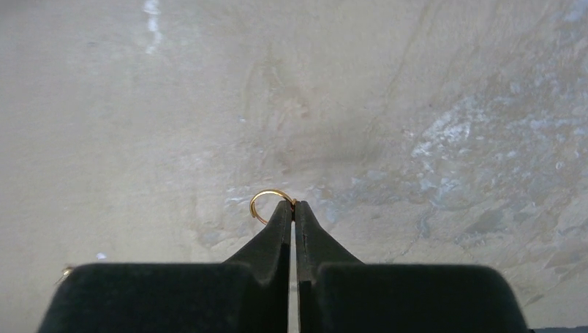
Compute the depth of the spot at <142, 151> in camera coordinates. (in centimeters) 17.9
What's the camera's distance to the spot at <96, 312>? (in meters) 0.031
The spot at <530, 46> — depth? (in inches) 5.6
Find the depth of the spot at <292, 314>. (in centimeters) 6.9
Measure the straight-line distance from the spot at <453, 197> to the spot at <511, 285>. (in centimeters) 8.2
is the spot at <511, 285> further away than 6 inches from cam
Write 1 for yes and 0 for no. 1
